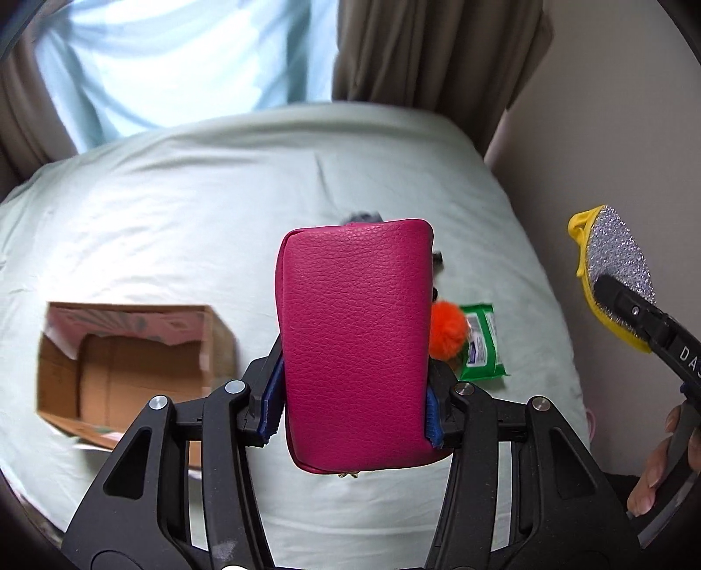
Dragging the green wet-wipe packet at (480, 359) to the left in the image: away from the centre or toward the centre? Toward the centre
In a horizontally flipped copy of this image, which side of the green wet-wipe packet at (480, 359) would the magenta pebbled-leather pouch be on, right or left? Right
Would the orange fluffy pompom need a longer hook than the magenta pebbled-leather pouch to pull it in to the camera? Yes
Pushing the brown cardboard box at (161, 355) rightward: does that bring it nearer the image centre? Yes
